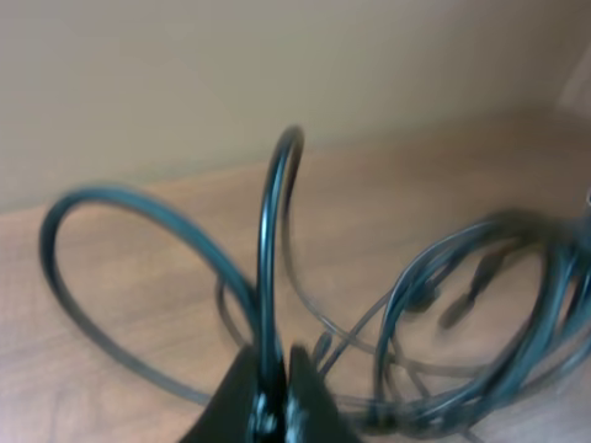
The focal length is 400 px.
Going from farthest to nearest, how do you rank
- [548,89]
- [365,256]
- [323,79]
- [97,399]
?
1. [548,89]
2. [323,79]
3. [365,256]
4. [97,399]

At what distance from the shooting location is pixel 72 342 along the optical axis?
37.9cm

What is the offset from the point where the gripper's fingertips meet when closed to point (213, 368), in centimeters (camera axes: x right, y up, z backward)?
(-7.2, -10.4, -27.4)

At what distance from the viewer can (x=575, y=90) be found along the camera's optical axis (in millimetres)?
837

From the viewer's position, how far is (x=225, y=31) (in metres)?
0.498

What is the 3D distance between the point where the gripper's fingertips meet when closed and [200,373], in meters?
0.302

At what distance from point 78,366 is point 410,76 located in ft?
2.045

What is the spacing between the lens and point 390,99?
0.680 m

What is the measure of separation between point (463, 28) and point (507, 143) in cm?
21.1

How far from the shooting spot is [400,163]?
649 millimetres

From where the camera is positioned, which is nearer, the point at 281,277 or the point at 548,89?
the point at 281,277

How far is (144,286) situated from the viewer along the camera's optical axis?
43.5 centimetres

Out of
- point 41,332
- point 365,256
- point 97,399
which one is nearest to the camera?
point 97,399

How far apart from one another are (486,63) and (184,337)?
2.246ft

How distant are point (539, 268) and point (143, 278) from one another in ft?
1.538

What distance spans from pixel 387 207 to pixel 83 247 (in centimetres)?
39.8

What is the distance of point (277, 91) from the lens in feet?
1.909

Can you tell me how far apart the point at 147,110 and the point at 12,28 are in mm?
163

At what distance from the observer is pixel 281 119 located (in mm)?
615

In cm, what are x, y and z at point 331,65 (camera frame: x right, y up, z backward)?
(5.3, 23.1, -59.4)

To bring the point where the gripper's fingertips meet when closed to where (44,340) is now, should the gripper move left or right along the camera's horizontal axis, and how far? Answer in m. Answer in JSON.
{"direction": "left", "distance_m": 0.241}

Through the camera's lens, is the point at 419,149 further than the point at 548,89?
No

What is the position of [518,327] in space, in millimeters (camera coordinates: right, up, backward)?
(233, -111, -424)

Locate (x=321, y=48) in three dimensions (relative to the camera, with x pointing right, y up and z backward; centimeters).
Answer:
(3.7, 24.6, -57.0)

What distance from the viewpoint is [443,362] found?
39.0cm

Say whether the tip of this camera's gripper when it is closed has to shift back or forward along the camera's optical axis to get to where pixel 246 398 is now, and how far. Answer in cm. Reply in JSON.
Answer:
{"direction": "back", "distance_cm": 2.9}
